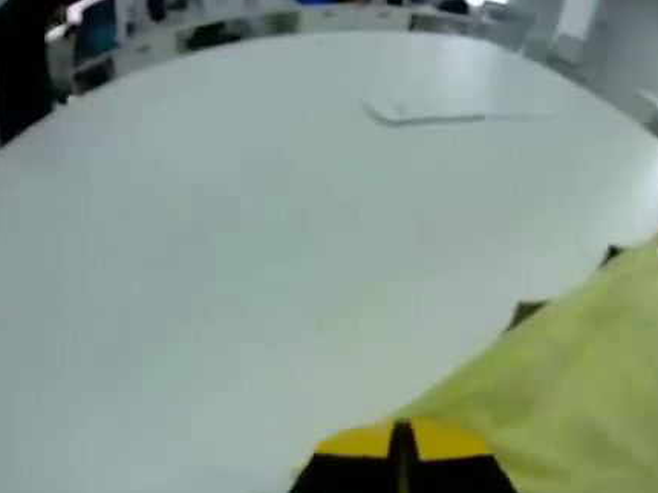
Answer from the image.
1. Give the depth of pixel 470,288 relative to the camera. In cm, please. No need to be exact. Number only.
16
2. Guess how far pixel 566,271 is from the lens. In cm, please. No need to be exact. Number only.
17
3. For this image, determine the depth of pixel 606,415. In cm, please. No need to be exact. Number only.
9
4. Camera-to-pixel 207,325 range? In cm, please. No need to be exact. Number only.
15
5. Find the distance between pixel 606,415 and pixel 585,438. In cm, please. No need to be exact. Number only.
2
